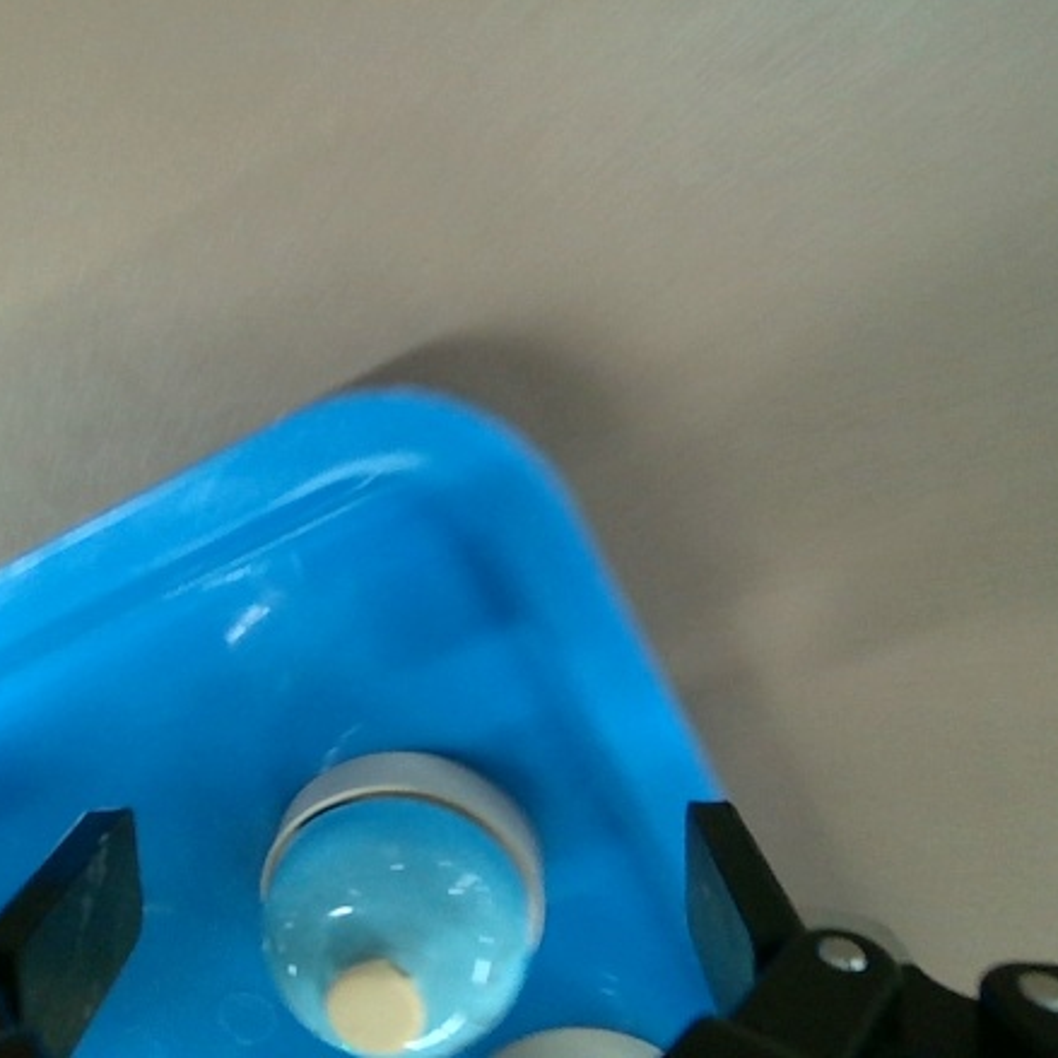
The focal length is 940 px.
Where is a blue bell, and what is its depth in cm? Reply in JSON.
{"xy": [401, 890], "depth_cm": 18.5}
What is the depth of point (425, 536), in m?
0.20
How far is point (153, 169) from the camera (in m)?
0.18
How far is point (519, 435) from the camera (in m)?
0.20
